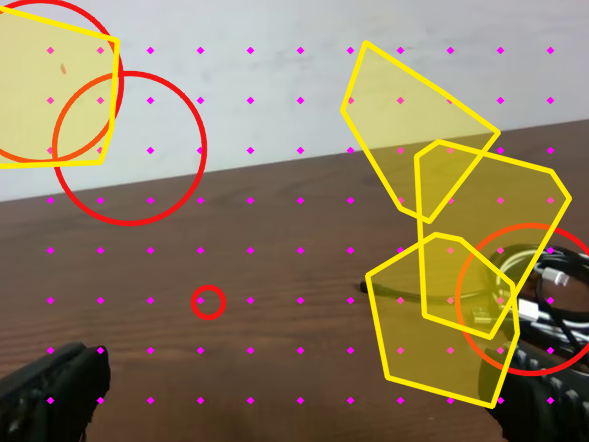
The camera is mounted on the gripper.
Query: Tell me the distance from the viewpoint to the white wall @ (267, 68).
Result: 554 millimeters
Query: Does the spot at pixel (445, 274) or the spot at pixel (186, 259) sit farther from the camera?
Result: the spot at pixel (186, 259)
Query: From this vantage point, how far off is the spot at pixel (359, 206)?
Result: 487 millimeters
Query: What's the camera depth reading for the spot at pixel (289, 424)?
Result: 262 millimeters
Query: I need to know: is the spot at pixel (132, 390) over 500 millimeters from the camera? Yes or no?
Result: no
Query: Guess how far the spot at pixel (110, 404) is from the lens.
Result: 287 millimeters
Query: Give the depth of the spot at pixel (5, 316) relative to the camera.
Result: 378 millimeters
